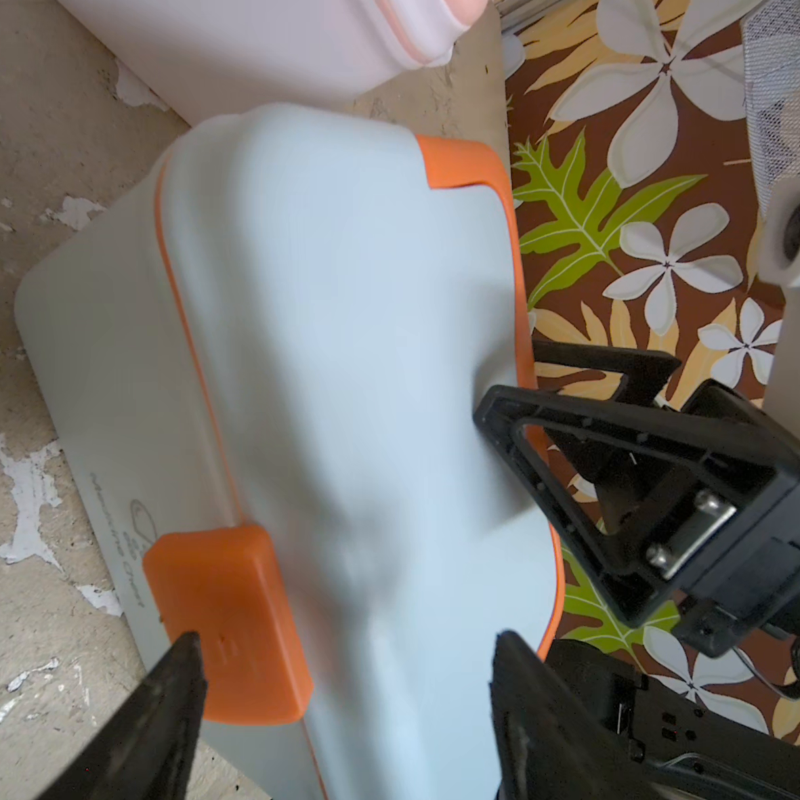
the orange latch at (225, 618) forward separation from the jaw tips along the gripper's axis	0.7 in.
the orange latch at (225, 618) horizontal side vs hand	Left.
